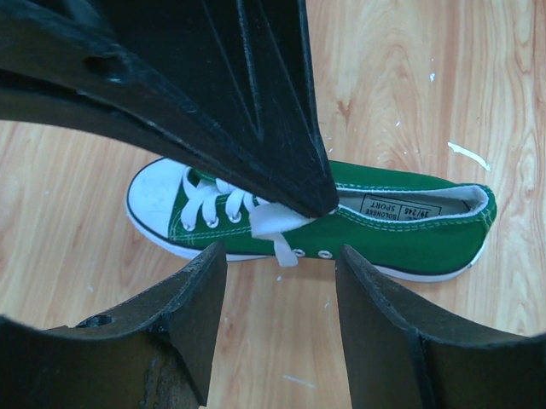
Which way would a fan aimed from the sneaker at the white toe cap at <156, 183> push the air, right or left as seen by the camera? left
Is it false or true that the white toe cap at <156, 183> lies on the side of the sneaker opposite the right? true
